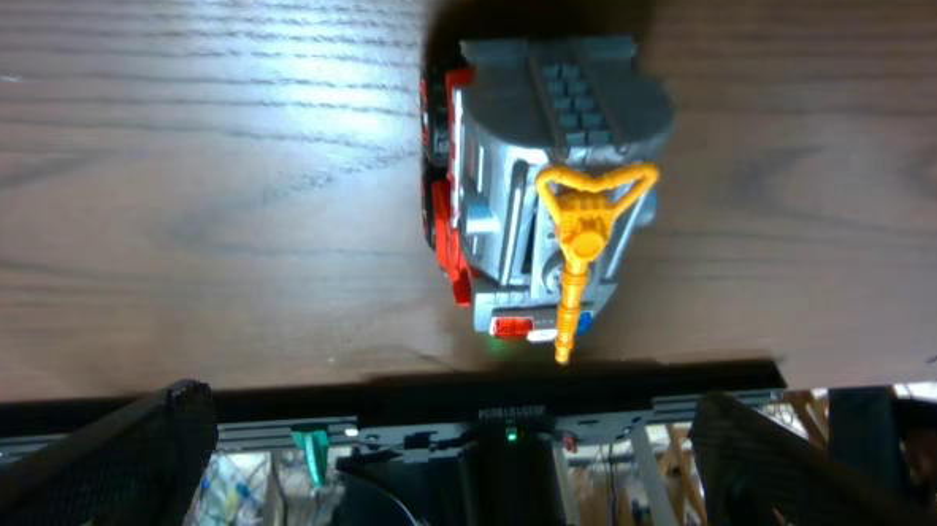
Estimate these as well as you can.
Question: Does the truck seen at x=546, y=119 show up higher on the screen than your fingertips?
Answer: Yes.

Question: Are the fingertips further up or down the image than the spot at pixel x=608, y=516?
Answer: Up.

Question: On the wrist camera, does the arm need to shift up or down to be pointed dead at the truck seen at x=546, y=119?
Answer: Up.

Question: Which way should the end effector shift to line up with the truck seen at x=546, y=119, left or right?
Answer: Right.

